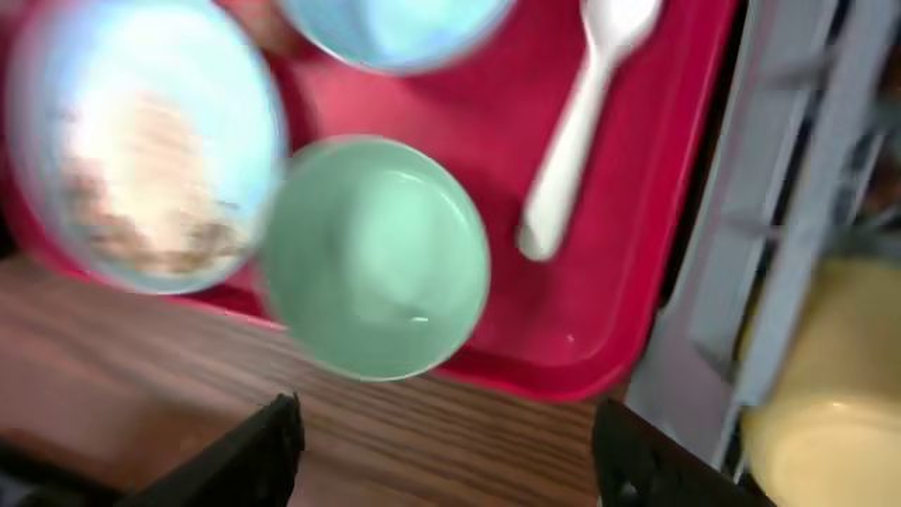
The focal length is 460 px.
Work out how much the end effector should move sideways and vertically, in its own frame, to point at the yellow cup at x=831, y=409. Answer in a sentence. Aligning the claw with the yellow cup at x=831, y=409 in the gripper frame takes 0.110 m right and 0.023 m down.
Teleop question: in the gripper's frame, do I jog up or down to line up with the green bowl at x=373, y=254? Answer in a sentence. In gripper coordinates, the vertical direction toward the green bowl at x=373, y=254 is down.
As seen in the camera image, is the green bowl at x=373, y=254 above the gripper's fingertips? Yes.
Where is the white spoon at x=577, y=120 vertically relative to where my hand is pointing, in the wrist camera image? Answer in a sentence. In the wrist camera image, the vertical offset of the white spoon at x=577, y=120 from the gripper's pointing line is 0.036 m up.
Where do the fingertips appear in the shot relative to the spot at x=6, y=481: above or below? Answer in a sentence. The fingertips appear above the spot at x=6, y=481 in the shot.
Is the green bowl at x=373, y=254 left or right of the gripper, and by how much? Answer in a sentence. Measured left/right from the fingertips, the green bowl at x=373, y=254 sits 0.043 m left.
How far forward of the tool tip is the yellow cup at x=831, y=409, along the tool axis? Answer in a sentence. Measured along the approach axis, the fingertips are short of the yellow cup at x=831, y=409 by 0.028 m.
